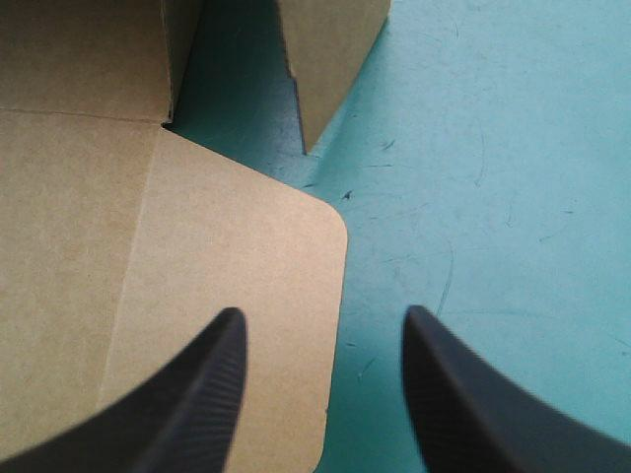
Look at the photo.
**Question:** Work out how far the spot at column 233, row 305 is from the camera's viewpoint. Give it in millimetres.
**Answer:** It's roughly 222 millimetres from the lens.

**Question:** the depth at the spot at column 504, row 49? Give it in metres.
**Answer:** About 0.249 metres from the camera.

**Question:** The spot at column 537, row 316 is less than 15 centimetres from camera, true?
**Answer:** no

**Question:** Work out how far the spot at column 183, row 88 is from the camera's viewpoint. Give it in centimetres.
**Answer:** 25.3 centimetres from the camera.

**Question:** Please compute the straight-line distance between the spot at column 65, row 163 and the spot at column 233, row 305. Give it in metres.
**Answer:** 0.112 metres or so.

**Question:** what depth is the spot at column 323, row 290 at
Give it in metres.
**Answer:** The depth is 0.222 metres.

